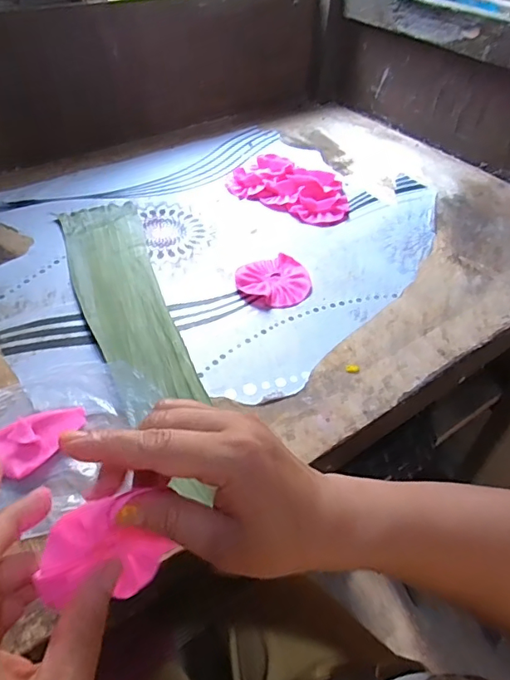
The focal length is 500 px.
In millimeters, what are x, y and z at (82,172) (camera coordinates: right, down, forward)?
(-226, -220, 640)

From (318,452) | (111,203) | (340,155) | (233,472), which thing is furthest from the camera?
(340,155)

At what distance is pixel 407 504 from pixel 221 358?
199 mm

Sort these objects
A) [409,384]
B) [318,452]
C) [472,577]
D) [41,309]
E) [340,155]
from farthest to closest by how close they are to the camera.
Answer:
[340,155], [41,309], [409,384], [318,452], [472,577]

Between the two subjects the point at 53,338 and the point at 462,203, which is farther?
the point at 462,203

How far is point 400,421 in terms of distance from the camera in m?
0.412

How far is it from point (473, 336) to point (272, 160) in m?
0.338

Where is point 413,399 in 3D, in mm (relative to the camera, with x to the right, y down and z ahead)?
(129, 48, 419)

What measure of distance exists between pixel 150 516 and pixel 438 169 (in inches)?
24.46

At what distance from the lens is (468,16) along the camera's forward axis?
59.2 centimetres

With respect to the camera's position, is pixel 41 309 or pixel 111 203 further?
pixel 111 203

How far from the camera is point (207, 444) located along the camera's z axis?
0.742 feet

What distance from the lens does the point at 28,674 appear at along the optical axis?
0.196 metres

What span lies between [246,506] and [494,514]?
165 millimetres

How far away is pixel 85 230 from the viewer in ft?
1.790

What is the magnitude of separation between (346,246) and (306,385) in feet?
0.672

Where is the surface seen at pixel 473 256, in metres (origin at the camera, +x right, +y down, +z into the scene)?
(0.238, -0.092, 0.551)

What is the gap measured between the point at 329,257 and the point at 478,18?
1.159 ft

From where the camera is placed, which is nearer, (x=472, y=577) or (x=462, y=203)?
(x=472, y=577)

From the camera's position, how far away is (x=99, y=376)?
0.405 meters

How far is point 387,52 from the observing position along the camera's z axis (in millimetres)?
727

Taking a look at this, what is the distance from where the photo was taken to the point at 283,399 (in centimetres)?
40.4

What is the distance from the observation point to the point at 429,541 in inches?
11.15
